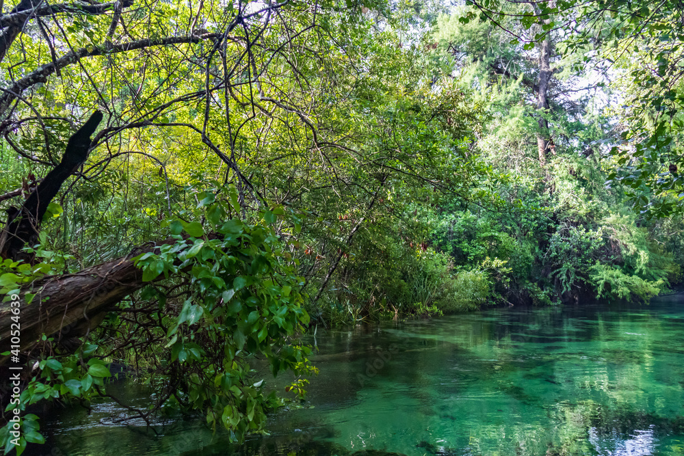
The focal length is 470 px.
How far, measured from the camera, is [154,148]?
5250 millimetres

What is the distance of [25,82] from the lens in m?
4.01

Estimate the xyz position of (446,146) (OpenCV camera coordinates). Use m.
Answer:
(1.37, -1.06, 6.16)

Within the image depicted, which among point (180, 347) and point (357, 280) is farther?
point (357, 280)

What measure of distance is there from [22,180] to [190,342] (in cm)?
144

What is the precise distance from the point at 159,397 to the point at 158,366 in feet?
1.64

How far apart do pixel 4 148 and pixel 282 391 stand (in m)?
4.45

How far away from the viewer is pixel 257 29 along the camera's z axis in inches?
125

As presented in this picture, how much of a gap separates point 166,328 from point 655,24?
456 cm

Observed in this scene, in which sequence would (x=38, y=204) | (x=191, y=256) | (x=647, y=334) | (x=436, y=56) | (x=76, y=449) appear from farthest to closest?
1. (x=436, y=56)
2. (x=647, y=334)
3. (x=76, y=449)
4. (x=38, y=204)
5. (x=191, y=256)

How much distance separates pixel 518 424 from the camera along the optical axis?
3.96m

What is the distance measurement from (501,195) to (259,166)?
12.5m

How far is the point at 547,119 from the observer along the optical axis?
683 inches

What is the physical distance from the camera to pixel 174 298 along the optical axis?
2.84m

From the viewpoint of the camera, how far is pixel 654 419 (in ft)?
13.3

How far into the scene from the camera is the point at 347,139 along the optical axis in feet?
17.4

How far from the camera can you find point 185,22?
552 cm

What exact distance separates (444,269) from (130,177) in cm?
910

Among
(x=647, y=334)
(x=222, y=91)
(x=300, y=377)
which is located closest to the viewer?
(x=222, y=91)

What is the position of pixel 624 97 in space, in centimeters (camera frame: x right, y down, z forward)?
(673, -311, 1125)

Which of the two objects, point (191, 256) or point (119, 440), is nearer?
point (191, 256)

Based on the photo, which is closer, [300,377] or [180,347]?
[180,347]

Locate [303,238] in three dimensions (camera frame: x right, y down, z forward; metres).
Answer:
(-0.46, 0.12, 5.64)
